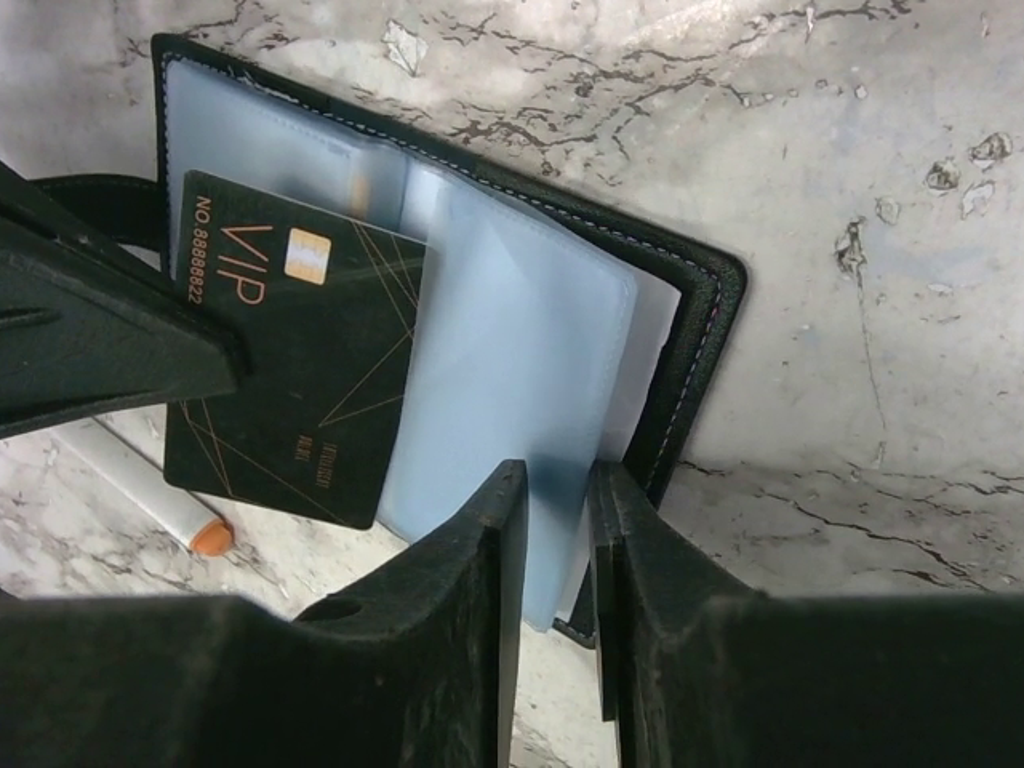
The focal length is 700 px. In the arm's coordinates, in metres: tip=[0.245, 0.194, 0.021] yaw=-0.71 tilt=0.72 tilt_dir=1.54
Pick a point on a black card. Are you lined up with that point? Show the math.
Black card: at (301, 276)
Where the gripper would land if it went straight down: (563, 472)
Error right in the picture: about -0.057 m
Error up in the picture: about 0.040 m
Picture right, in the arm's axes = (cos(yaw), sin(yaw)) = (cos(-0.71), sin(-0.71)) = (0.758, -0.652)
Picture up, in the arm's axes = (-sin(yaw), cos(yaw)) = (0.652, 0.758)
Move = error right * picture right + error up * picture up = -0.057 * (0.758, -0.652) + 0.040 * (0.652, 0.758) = (-0.017, 0.067) m
Target = tip + move = (0.245, 0.194) + (-0.017, 0.067) = (0.228, 0.261) m
Length of the move = sqrt((-0.017)^2 + 0.067^2) = 0.069 m
Lined up (within 0.02 m)? 0.069 >= 0.02, so no
